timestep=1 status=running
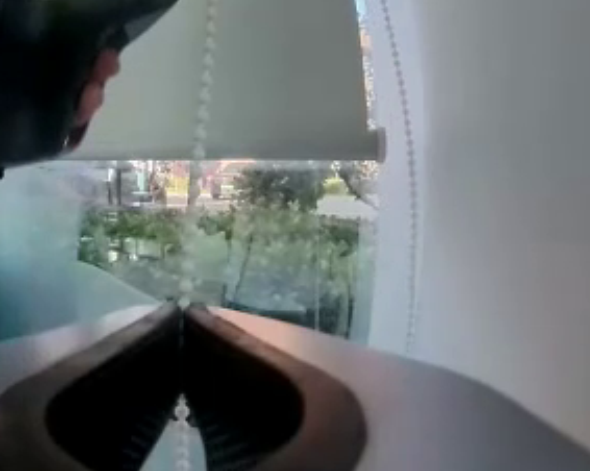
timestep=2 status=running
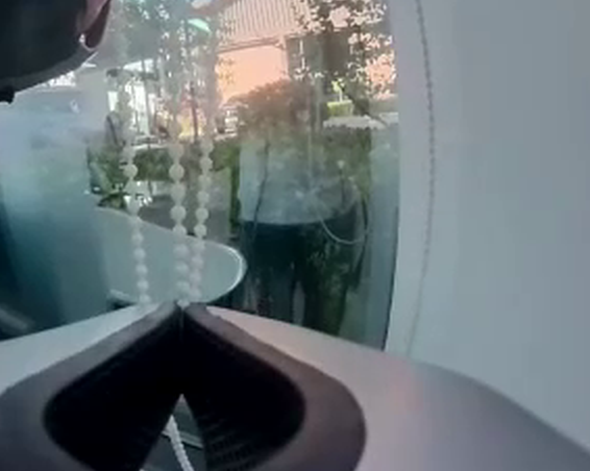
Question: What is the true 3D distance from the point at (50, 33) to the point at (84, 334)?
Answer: around 10.8 centimeters

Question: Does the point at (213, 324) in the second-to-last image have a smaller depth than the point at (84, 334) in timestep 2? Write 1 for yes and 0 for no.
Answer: 0

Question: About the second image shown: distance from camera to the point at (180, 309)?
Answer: around 10.3 centimeters

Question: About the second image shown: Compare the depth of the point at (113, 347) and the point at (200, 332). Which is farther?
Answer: the point at (200, 332)

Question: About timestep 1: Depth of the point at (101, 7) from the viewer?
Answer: around 8.4 centimeters

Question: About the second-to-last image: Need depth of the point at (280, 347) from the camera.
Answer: around 9.0 centimeters

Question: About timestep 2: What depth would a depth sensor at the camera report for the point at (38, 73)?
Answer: around 8.4 centimeters

